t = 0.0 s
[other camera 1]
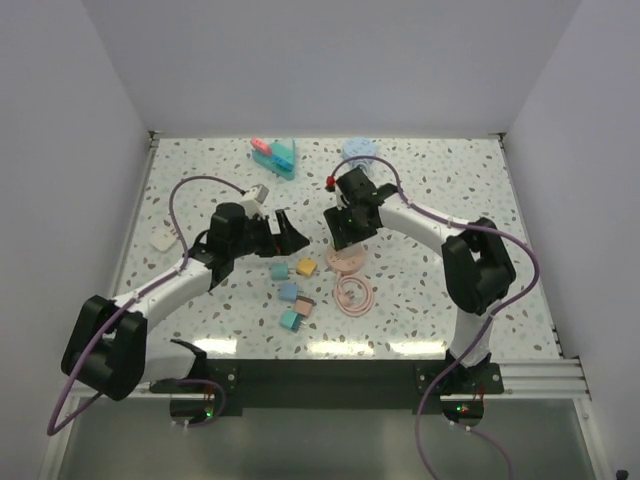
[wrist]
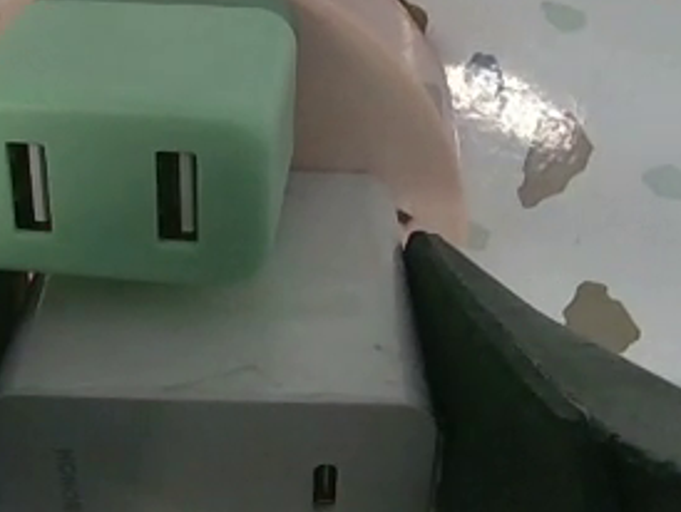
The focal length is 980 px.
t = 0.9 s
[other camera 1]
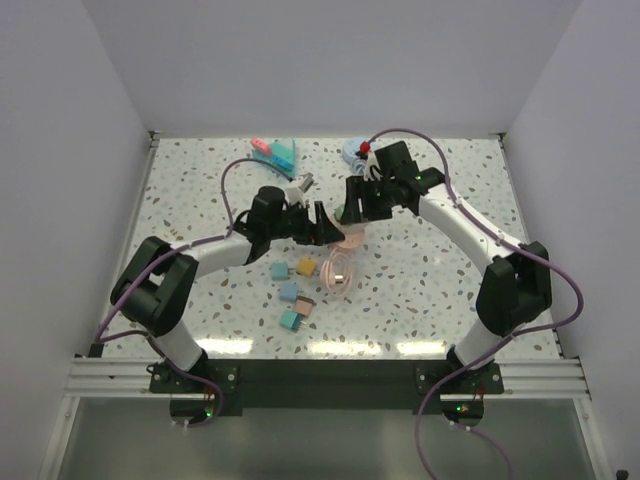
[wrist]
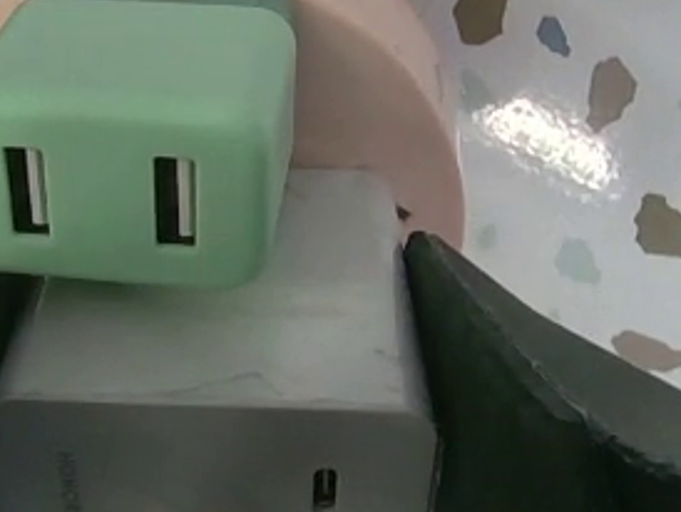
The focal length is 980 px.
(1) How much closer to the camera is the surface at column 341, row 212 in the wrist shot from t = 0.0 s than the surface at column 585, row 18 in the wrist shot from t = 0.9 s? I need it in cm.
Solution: 11.4 cm
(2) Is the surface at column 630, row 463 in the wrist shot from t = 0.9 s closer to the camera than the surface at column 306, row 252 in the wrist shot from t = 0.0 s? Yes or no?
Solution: yes
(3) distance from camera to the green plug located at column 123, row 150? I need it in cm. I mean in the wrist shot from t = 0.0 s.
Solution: 11.0 cm
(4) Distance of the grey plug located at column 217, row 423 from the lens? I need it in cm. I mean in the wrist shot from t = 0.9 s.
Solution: 11.6 cm
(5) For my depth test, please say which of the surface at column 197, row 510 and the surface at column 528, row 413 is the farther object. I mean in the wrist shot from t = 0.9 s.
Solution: the surface at column 197, row 510
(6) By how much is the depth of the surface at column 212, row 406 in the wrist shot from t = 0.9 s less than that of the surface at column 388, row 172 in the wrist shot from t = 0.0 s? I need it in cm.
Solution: 4.7 cm
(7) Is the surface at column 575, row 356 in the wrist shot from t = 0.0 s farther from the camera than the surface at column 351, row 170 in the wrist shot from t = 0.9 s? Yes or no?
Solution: no
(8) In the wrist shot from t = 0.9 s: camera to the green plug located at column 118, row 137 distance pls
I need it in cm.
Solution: 10.9 cm
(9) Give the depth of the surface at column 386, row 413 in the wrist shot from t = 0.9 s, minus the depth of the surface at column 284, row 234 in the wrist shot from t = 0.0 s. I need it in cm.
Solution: -2.6 cm
